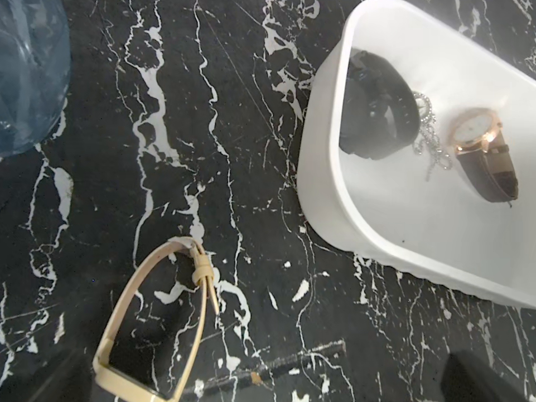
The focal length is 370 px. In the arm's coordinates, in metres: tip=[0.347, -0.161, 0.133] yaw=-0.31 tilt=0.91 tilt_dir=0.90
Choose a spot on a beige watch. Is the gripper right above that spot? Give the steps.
Beige watch: at (150, 329)
Going straight down, the gripper lands at: (177, 338)
Error right in the image ~ -0.014 m
Error up in the image ~ 0.005 m
Image right, in the arm's axes = (cos(yaw), sin(yaw)) = (cos(-0.31), sin(-0.31)) = (0.952, -0.305)
Image up, in the arm's axes = (-sin(yaw), cos(yaw)) = (0.305, 0.952)
Move = error right * image right + error up * image up = -0.014 * (0.952, -0.305) + 0.005 * (0.305, 0.952) = (-0.012, 0.009) m
Target = tip + move = (0.347, -0.161) + (-0.012, 0.009) = (0.335, -0.152) m
Distance to move = sqrt((-0.012)**2 + 0.009**2) = 0.015 m
Lined up (within 0.02 m)? 0.015 < 0.02, so yes
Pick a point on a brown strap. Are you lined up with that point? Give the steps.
Brown strap: at (481, 144)
Going straight down, the gripper lands at: (177, 338)
Error right in the image ~ 0.224 m
Error up in the image ~ 0.126 m
Image right, in the arm's axes = (cos(yaw), sin(yaw)) = (cos(-0.31), sin(-0.31)) = (0.952, -0.305)
Image up, in the arm's axes = (-sin(yaw), cos(yaw)) = (0.305, 0.952)
Move = error right * image right + error up * image up = 0.224 * (0.952, -0.305) + 0.126 * (0.305, 0.952) = (0.252, 0.052) m
Target = tip + move = (0.347, -0.161) + (0.252, 0.052) = (0.599, -0.109) m
Distance to move = sqrt(0.252**2 + 0.052**2) = 0.257 m
Lined up (within 0.02 m)? 0.257 >= 0.02, so no
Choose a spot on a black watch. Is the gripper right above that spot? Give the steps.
Black watch: at (376, 115)
Going straight down, the gripper lands at: (177, 338)
Error right in the image ~ 0.105 m
Error up in the image ~ 0.120 m
Image right, in the arm's axes = (cos(yaw), sin(yaw)) = (cos(-0.31), sin(-0.31)) = (0.952, -0.305)
Image up, in the arm's axes = (-sin(yaw), cos(yaw)) = (0.305, 0.952)
Move = error right * image right + error up * image up = 0.105 * (0.952, -0.305) + 0.120 * (0.305, 0.952) = (0.137, 0.082) m
Target = tip + move = (0.347, -0.161) + (0.137, 0.082) = (0.484, -0.079) m
Distance to move = sqrt(0.137**2 + 0.082**2) = 0.160 m
Lined up (within 0.02 m)? 0.160 >= 0.02, so no
